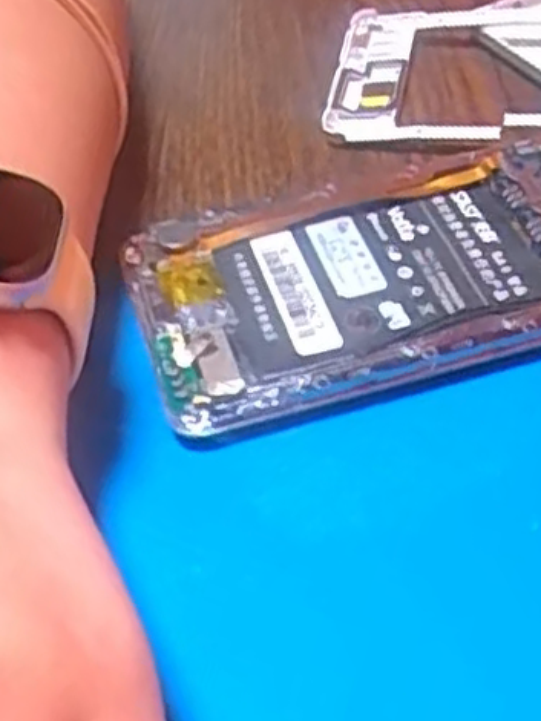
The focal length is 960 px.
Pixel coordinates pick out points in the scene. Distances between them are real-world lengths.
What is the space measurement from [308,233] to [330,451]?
0.212 ft

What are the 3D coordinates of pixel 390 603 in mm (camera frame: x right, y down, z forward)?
(26, 53, 205)

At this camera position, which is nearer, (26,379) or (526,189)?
(26,379)

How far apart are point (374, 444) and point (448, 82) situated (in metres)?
0.150

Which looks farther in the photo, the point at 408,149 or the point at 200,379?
the point at 408,149

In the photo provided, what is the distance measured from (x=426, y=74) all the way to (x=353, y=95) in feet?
0.083

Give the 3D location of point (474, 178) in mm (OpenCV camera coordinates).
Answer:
(53, -47, 252)

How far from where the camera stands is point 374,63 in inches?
11.98

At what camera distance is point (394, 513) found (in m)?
0.203

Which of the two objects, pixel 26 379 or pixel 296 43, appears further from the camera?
pixel 296 43

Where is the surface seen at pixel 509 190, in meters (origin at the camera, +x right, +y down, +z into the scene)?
(0.061, -0.043, 0.244)

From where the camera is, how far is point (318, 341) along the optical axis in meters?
0.216

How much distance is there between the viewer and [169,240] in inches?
9.52

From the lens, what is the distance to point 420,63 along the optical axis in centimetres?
31.1

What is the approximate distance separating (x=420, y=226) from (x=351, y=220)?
1.7 centimetres

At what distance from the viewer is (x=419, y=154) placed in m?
0.277

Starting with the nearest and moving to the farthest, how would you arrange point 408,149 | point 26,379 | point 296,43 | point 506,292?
point 26,379 → point 506,292 → point 408,149 → point 296,43

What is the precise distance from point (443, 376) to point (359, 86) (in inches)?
5.01

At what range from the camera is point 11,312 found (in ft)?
0.573

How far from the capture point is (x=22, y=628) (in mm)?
124

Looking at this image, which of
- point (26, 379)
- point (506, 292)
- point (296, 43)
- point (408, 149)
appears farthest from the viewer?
point (296, 43)

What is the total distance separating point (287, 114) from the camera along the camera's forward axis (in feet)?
0.982

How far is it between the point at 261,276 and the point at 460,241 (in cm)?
5.0
